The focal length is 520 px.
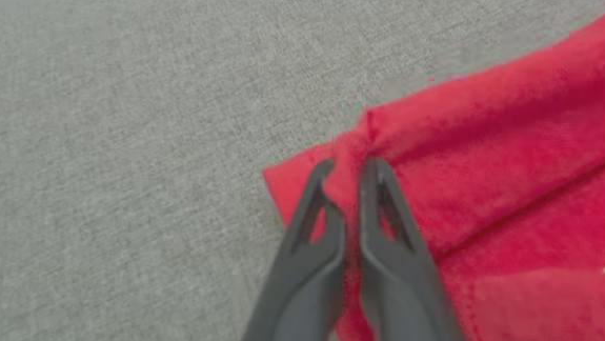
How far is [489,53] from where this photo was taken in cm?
16.3

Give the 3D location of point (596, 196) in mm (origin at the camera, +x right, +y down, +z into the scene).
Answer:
(76, 7, 126)

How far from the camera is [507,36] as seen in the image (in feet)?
0.54

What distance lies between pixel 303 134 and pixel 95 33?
0.12 metres

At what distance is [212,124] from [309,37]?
0.05 m

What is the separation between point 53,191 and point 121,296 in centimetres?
5.2

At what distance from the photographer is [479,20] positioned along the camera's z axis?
17.3 centimetres

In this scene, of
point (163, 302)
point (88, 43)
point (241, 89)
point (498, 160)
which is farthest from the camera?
point (88, 43)

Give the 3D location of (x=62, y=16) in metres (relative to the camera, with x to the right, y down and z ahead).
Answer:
(-0.113, -0.074, 0.255)

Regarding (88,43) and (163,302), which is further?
(88,43)

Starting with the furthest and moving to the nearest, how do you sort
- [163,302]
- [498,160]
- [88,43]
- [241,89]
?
1. [88,43]
2. [241,89]
3. [163,302]
4. [498,160]

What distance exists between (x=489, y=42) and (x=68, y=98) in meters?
0.16

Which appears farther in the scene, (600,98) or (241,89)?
(241,89)

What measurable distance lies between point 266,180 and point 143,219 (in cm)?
4.1

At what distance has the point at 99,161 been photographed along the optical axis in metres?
0.18

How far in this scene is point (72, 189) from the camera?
17.8 cm

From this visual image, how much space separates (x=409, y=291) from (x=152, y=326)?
9.2 cm

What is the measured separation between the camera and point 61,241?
0.17 meters

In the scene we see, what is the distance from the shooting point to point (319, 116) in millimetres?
167

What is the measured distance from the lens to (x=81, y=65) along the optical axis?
0.22 meters

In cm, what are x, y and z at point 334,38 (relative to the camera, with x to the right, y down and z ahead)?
(1.2, -4.9, 18.7)

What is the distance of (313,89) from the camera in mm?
175

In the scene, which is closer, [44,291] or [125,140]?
[44,291]
